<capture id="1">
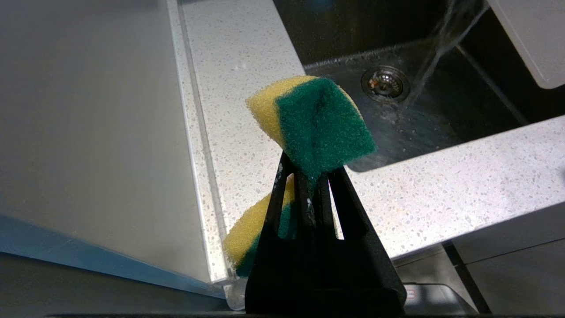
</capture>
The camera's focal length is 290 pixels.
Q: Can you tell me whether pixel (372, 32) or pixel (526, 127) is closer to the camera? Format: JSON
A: {"value": "pixel (526, 127)"}
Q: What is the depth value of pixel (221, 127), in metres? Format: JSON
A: {"value_m": 0.38}
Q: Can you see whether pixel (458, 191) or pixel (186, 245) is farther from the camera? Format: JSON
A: {"value": "pixel (458, 191)"}
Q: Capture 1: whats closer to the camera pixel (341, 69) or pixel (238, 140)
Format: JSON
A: {"value": "pixel (238, 140)"}
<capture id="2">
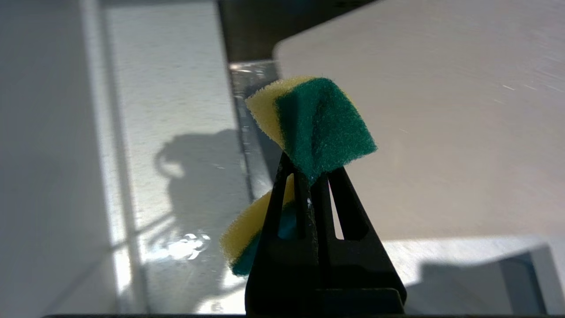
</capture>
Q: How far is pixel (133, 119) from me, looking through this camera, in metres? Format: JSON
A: {"value_m": 0.40}
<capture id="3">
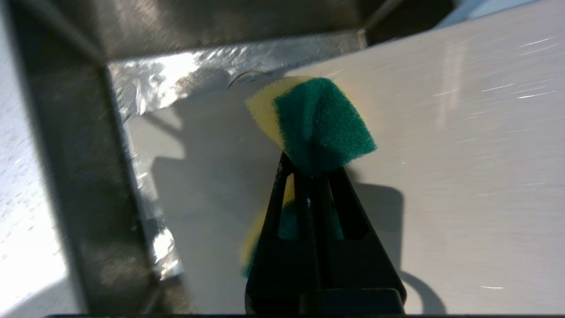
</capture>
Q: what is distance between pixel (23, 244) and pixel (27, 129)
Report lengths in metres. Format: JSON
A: {"value_m": 0.10}
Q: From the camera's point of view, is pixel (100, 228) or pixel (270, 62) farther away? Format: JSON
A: {"value": "pixel (270, 62)"}
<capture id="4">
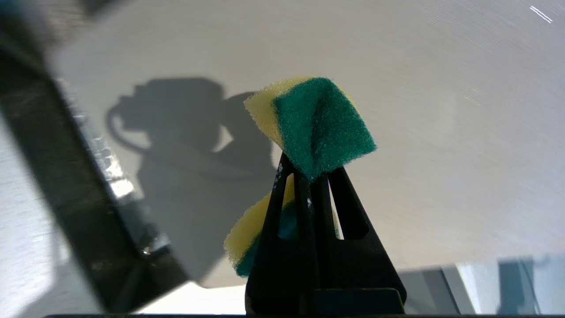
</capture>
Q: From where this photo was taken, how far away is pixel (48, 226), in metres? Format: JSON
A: {"value_m": 0.33}
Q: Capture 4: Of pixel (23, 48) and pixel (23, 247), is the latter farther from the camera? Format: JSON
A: {"value": false}
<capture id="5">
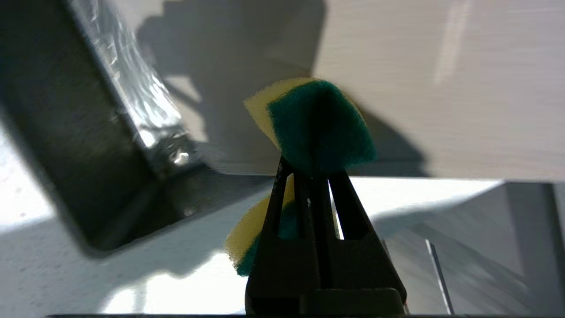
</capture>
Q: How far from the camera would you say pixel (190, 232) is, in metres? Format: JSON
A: {"value_m": 0.25}
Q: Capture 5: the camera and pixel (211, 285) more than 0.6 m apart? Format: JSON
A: {"value": false}
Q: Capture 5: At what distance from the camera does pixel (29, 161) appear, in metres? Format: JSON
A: {"value_m": 0.23}
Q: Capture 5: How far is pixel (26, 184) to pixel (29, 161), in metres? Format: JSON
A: {"value_m": 0.02}
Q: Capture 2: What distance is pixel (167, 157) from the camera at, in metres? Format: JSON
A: {"value_m": 0.40}
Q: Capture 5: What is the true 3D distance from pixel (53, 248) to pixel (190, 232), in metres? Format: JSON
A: {"value_m": 0.11}
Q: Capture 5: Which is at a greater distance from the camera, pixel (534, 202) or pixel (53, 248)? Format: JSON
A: {"value": "pixel (534, 202)"}
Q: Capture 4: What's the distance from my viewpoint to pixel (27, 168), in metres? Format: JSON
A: {"value_m": 0.33}
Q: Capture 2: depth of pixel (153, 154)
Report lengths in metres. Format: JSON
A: {"value_m": 0.40}
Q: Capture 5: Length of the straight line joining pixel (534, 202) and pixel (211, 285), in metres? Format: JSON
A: {"value_m": 0.47}
